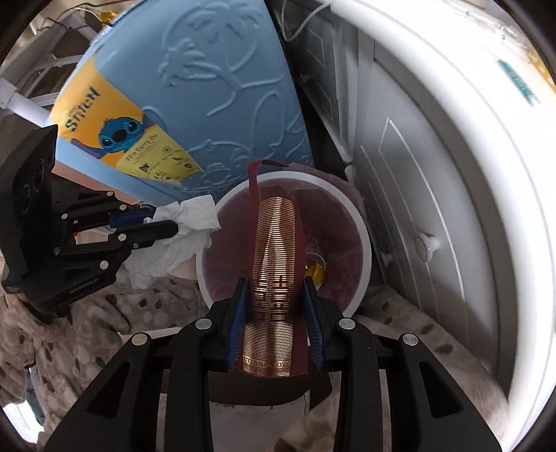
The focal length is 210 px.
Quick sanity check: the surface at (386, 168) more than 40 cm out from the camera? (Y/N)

N

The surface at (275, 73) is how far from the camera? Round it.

~20 cm

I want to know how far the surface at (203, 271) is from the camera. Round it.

~32 cm

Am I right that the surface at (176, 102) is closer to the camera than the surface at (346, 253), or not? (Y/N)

Y

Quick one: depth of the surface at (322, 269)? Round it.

~45 cm

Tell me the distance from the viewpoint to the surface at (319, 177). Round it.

~30 cm

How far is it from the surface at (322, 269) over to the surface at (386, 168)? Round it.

~26 cm

